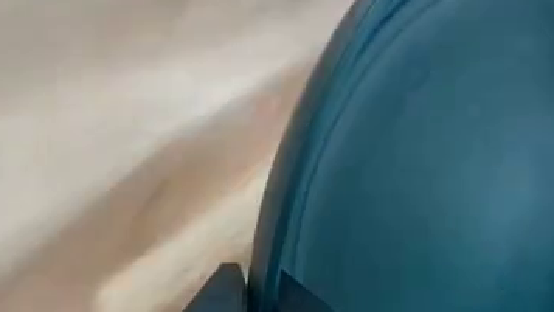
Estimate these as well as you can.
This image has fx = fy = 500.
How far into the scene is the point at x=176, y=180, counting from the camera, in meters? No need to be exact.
About 0.26 meters.
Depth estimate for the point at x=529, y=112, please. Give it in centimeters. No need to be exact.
It's 15 centimeters away.
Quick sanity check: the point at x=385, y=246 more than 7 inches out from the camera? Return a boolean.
False
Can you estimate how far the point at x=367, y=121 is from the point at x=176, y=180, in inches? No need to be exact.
Roughly 6 inches in a straight line.
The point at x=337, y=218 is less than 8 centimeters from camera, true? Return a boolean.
False
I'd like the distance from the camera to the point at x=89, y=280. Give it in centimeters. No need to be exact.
Roughly 23 centimeters.
